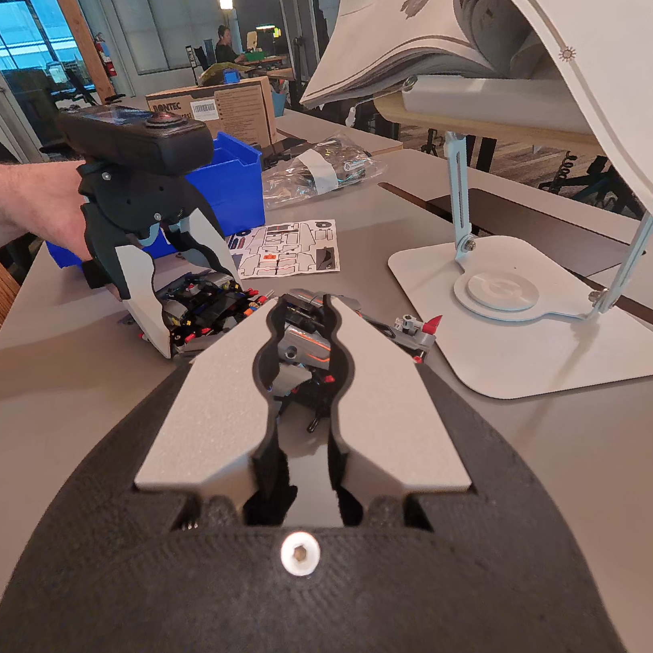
[INFO] the white stand @ (524,312) or the blue bin @ (232,187) in front: white stand
[INFO] the sticker sheet @ (288,247) depth value (millimeters): 450
[INFO] viewer distance to the red spike @ (434,325) (millimeters): 238
[INFO] camera depth of the cardboard box @ (228,107) (millimeters): 767
[INFO] deeper object, the model @ (211,308) vs point (637,185): model @ (211,308)
[INFO] point (406,416) depth value (millimeters): 79
[INFO] straight-line distance the blue bin @ (232,187) to the red spike @ (434,325) (millimeters): 351
